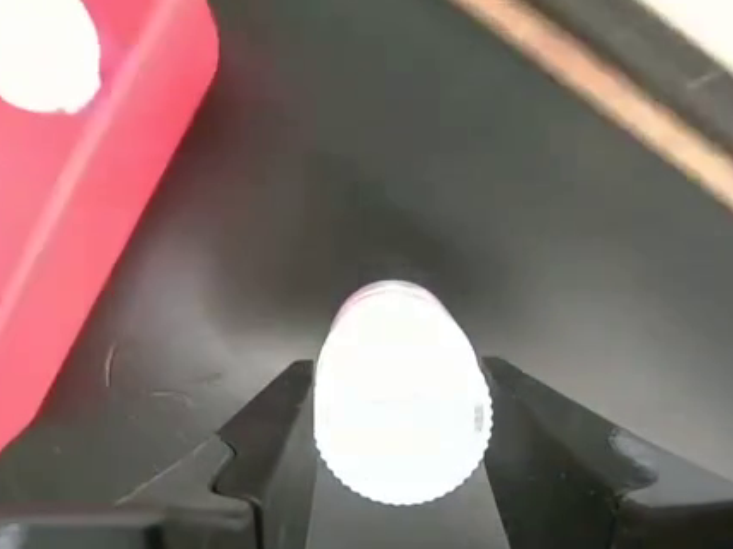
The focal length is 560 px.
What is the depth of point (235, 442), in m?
0.072
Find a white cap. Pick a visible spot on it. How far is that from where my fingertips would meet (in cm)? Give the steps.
Where the fingertips would meet: at (408, 390), depth: about 10.9 cm
White cap: at (401, 397), depth: about 9.1 cm
Forward = object depth - fingertip depth = 9.1 - 10.9 = -1.8 cm
Right of the fingertips: about -0.3 cm
Down from the fingertips: about -0.2 cm
Straight-line distance = sqrt(forward^2 + right^2 + down^2) = sqrt((-1.8)^2 + (-0.3)^2 + (-0.2)^2) = 1.8 cm
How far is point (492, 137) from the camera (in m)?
0.188
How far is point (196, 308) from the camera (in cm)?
19.6
